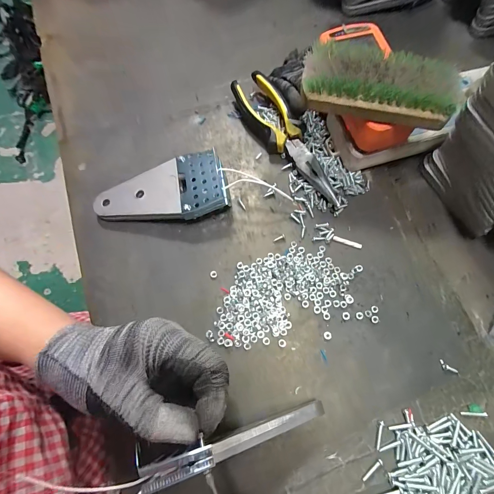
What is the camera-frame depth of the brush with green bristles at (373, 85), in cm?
25.4
